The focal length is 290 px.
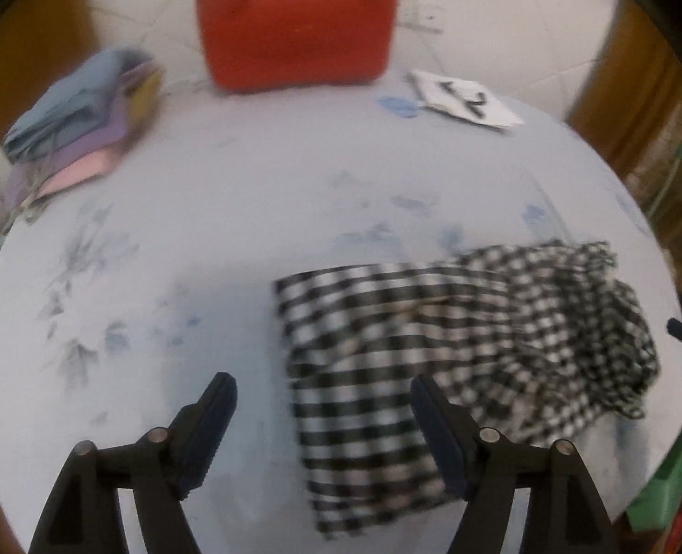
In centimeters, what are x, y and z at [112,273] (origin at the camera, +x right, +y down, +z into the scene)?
(-21.5, -0.7, 20.6)

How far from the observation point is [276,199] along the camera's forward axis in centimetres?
26.2

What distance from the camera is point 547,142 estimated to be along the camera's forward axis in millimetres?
436

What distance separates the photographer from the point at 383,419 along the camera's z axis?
145 millimetres

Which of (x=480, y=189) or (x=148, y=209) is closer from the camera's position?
(x=148, y=209)

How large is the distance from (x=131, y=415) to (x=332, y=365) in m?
0.163

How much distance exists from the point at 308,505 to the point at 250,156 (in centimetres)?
33.6

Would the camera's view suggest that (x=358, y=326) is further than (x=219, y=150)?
No

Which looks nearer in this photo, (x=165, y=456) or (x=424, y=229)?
(x=165, y=456)

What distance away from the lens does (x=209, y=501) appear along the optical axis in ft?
0.441

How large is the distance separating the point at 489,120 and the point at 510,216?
0.723 ft

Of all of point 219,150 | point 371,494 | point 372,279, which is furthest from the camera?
point 219,150

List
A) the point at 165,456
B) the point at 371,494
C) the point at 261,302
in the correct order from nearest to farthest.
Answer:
the point at 165,456, the point at 371,494, the point at 261,302

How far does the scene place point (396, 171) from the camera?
300 mm

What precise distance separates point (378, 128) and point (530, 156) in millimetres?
280

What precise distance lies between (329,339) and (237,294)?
0.090m

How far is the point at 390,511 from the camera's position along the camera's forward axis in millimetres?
122

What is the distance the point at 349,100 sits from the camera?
0.376m

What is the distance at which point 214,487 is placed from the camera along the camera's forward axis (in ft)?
0.462

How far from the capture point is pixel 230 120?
32.9 centimetres

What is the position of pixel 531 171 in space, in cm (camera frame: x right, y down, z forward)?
(30.1, -17.1, 35.5)

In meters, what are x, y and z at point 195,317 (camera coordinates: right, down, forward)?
(-0.112, 0.030, 0.198)

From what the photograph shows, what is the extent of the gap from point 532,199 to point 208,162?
41.6 centimetres
